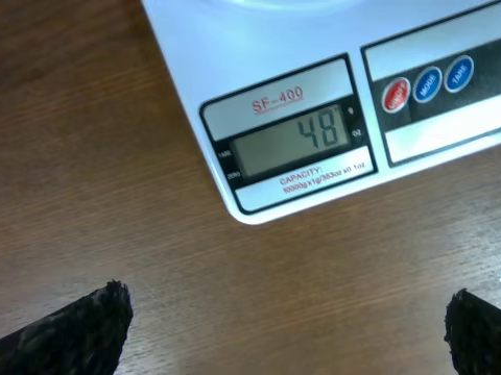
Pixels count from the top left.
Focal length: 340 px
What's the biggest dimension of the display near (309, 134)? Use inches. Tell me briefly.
Along its longest axis, the display near (309, 134) measures 2.0 in.
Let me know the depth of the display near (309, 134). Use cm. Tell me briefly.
In camera coordinates, the display near (309, 134) has a depth of 15.4 cm.
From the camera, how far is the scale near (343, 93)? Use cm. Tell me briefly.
The depth of the scale near (343, 93) is 14.9 cm.
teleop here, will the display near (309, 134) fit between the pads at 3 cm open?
yes
